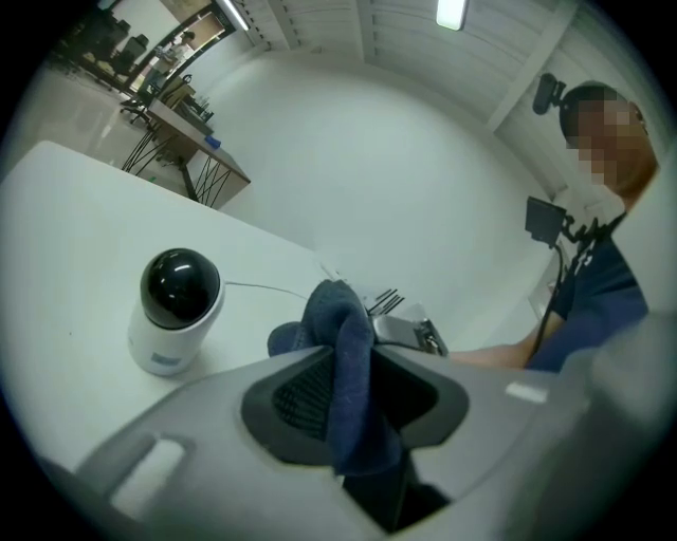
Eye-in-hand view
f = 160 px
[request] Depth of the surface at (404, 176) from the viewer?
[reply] I'd estimate 102.7 cm.
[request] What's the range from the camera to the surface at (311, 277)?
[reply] 64.3 cm, roughly.
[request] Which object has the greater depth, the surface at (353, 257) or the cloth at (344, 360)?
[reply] The surface at (353, 257) is more distant.
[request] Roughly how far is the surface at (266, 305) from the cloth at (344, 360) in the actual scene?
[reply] Around 25.4 cm.
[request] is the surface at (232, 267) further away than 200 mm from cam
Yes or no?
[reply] yes
